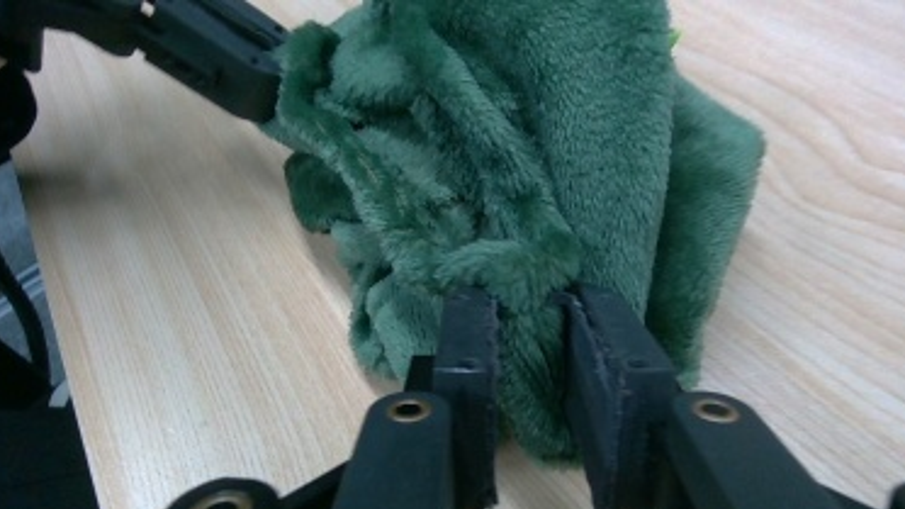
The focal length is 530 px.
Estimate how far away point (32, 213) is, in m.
0.244
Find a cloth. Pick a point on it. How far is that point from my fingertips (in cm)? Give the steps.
Where the fingertips would meet: pixel (525, 322), depth ≈ 11.2 cm
Cloth: pixel (516, 147), depth ≈ 12.6 cm
Forward = object depth - fingertip depth = 12.6 - 11.2 = 1.4 cm
Right of the fingertips ≈ -0.1 cm
Down from the fingertips ≈ -4.1 cm
Total distance = sqrt(forward^2 + right^2 + down^2) = sqrt(1.4^2 + (-0.1)^2 + (-4.1)^2) = 4.3 cm
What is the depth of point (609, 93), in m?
0.123
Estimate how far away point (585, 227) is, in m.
0.124
